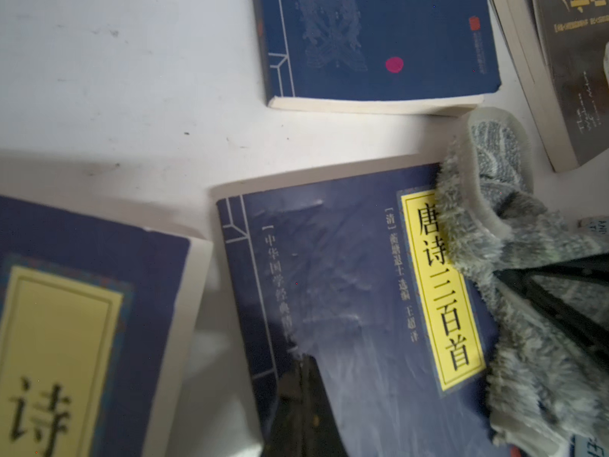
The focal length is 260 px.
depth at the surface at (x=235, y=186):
0.11 m
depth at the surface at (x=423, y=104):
0.14 m
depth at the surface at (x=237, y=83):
0.11 m
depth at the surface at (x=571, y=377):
0.12 m
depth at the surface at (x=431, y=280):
0.13 m
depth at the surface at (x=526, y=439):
0.13 m
